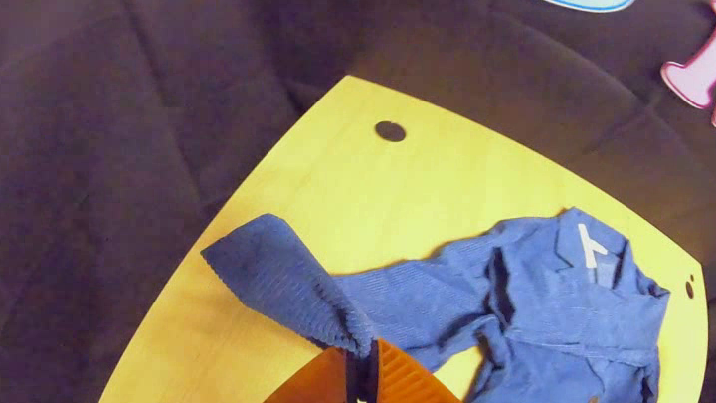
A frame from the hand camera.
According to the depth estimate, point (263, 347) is 11.2 inches from the camera.
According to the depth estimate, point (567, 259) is 15.2 inches from the camera.
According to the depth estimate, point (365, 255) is 14.4 inches from the camera.
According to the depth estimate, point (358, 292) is 12.7 inches from the camera.
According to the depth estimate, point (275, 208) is 15.3 inches from the camera.
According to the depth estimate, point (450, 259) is 14.0 inches from the camera.
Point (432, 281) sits 13.4 inches from the camera.
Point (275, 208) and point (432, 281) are 8.4 inches apart.
